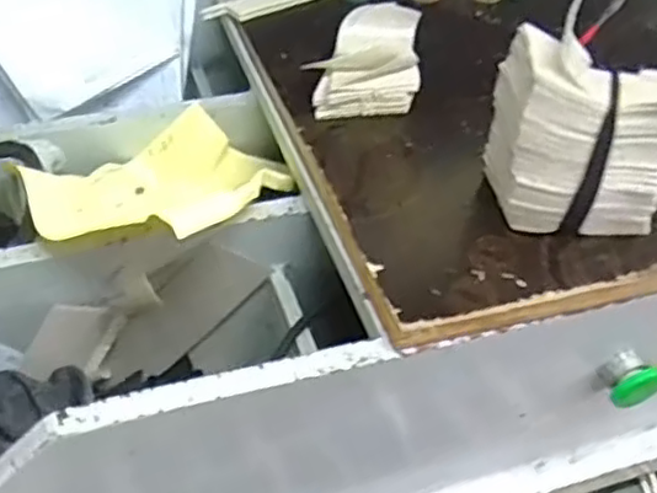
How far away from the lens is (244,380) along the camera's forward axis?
1.375 feet

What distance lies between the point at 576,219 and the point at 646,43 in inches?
12.08

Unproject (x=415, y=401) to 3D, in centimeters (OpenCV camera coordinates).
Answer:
(7.7, 13.8, 69.5)

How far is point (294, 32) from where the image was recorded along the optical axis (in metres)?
0.684

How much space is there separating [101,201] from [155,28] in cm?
20.8

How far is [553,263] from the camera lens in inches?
18.65

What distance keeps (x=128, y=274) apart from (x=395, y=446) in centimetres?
28.7

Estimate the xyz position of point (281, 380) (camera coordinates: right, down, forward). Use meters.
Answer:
(-0.026, 0.072, 0.420)

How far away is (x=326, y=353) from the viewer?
16.98 inches

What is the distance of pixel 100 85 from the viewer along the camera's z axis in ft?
2.243

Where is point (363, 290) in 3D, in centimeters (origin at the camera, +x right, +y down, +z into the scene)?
(2.1, 2.7, 47.0)

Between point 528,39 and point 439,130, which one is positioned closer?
point 528,39

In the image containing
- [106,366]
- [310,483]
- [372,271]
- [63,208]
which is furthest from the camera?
[310,483]

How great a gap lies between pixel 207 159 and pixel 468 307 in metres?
0.291

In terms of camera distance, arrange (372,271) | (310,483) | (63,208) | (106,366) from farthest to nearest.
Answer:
(310,483), (106,366), (63,208), (372,271)

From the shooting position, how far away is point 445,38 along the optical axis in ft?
2.289

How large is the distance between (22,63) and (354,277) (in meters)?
0.366

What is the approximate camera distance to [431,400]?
0.697 m

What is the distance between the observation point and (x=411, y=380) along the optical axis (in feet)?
2.294

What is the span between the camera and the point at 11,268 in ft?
1.669

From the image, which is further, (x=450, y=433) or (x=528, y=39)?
(x=450, y=433)

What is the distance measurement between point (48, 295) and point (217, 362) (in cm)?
15.6

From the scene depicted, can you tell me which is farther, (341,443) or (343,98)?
(341,443)
